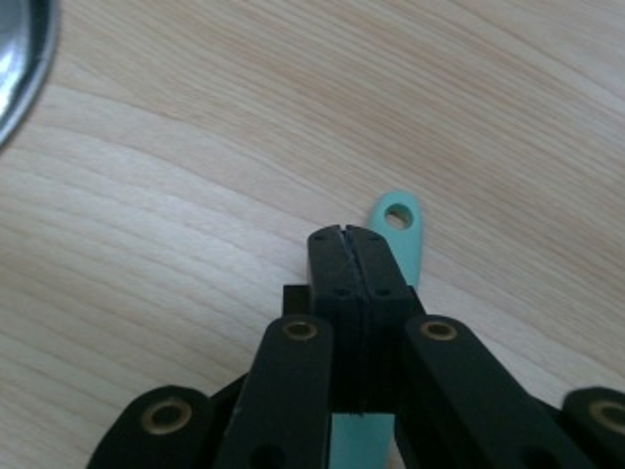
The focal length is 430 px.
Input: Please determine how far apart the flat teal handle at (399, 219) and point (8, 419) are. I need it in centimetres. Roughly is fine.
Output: 12 centimetres
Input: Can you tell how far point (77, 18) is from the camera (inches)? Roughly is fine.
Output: Depth: 5 inches.
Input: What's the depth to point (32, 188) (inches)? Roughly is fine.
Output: Roughly 5 inches from the viewpoint.
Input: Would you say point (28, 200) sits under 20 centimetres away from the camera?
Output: Yes
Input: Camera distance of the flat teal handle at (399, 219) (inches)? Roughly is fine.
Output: I'd estimate 5 inches.
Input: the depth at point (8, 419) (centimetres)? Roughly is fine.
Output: It's roughly 11 centimetres from the lens.
